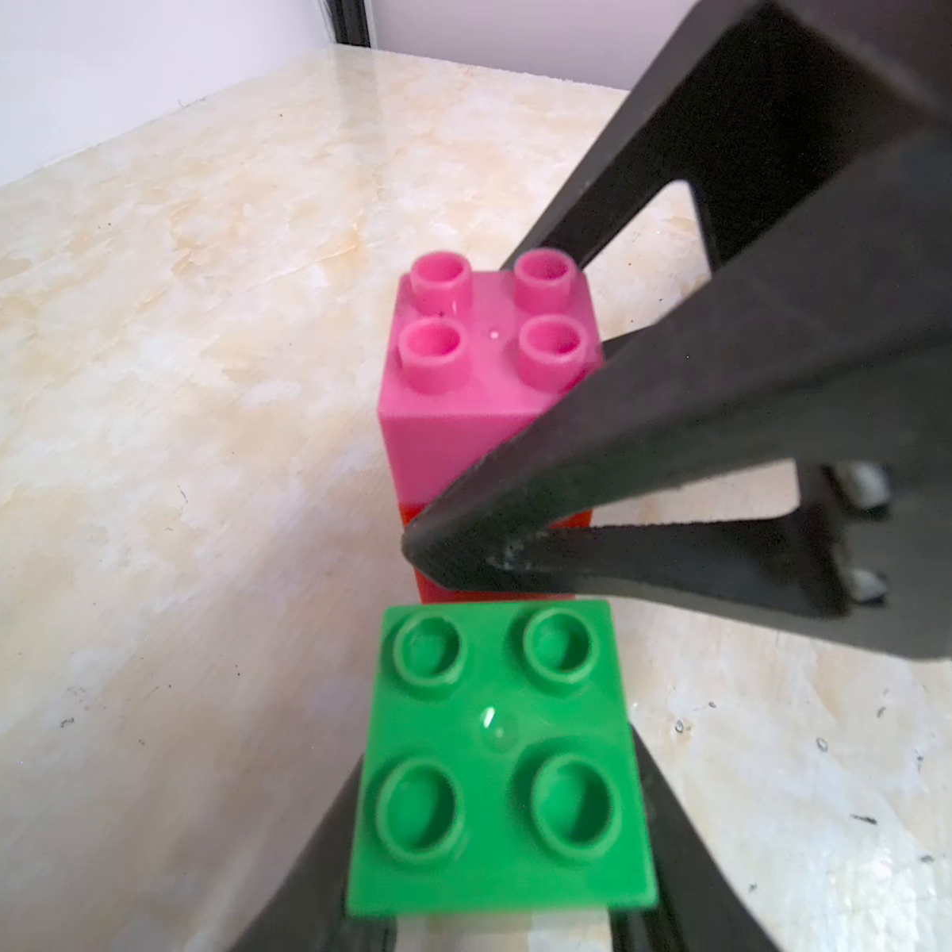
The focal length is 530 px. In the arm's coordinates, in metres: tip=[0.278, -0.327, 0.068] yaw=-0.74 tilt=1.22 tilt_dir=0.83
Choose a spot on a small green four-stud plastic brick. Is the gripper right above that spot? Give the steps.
Small green four-stud plastic brick: pixel (502, 759)
Going straight down, the gripper lands at: (499, 757)
Offset right in the image: about 0.000 m
Offset up in the image: about -0.011 m
Image right, in the arm's axes = (cos(yaw), sin(yaw)) = (cos(-0.74), sin(-0.74)) = (0.738, -0.674)
Image up, in the arm's axes = (-sin(yaw), cos(yaw)) = (0.674, 0.738)
Move = offset right * image right + offset up * image up = 0.000 * (0.738, -0.674) + (-0.011) * (0.674, 0.738) = (-0.007, -0.008) m
New position = tip + move = (0.278, -0.327) + (-0.007, -0.008) = (0.271, -0.335) m
Distance to move = sqrt((-0.007)^2 + (-0.008)^2) = 0.011 m
Lined up (within 0.02 m)? 0.011 < 0.02, so yes
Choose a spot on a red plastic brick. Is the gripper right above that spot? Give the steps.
Red plastic brick: pixel (411, 509)
Going straight down, the gripper lands at: (499, 757)
Offset right in the image: about -0.014 m
Offset up in the image: about 0.025 m
Image right, in the arm's axes = (cos(yaw), sin(yaw)) = (cos(-0.74), sin(-0.74)) = (0.738, -0.674)
Image up, in the arm's axes = (-sin(yaw), cos(yaw)) = (0.674, 0.738)
Move = offset right * image right + offset up * image up = -0.014 * (0.738, -0.674) + 0.025 * (0.674, 0.738) = (0.007, 0.028) m
New position = tip + move = (0.278, -0.327) + (0.007, 0.028) = (0.285, -0.299) m
Distance to move = sqrt(0.007^2 + 0.028^2) = 0.029 m
Lined up (within 0.02 m)? 0.029 >= 0.02, so no
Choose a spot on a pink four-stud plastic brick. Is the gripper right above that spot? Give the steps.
Pink four-stud plastic brick: pixel (474, 394)
Going straight down, the gripper lands at: (499, 757)
Offset right in the image: about -0.002 m
Offset up in the image: about 0.028 m
Image right, in the arm's axes = (cos(yaw), sin(yaw)) = (cos(-0.74), sin(-0.74)) = (0.738, -0.674)
Image up, in the arm's axes = (-sin(yaw), cos(yaw)) = (0.674, 0.738)
Move = offset right * image right + offset up * image up = -0.002 * (0.738, -0.674) + 0.028 * (0.674, 0.738) = (0.017, 0.022) m
New position = tip + move = (0.278, -0.327) + (0.017, 0.022) = (0.295, -0.305) m
Distance to move = sqrt(0.017^2 + 0.022^2) = 0.028 m
Lined up (within 0.02 m)? 0.028 >= 0.02, so no
